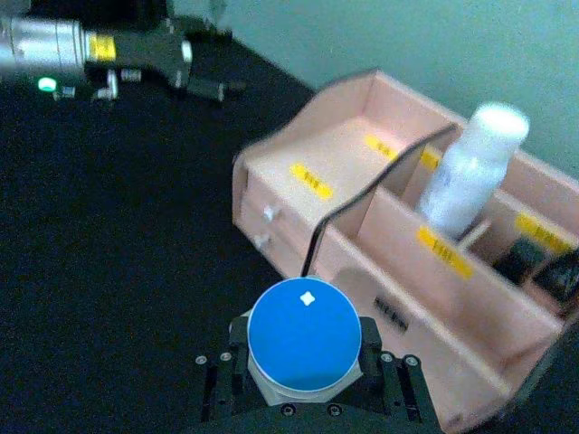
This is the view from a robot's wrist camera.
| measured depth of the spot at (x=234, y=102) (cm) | 57.1 |
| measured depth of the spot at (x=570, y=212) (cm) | 29.3 |
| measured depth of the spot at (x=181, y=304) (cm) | 32.0 |
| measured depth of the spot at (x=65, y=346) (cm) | 28.3 |
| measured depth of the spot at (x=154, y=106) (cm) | 53.0 |
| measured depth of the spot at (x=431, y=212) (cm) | 27.9 |
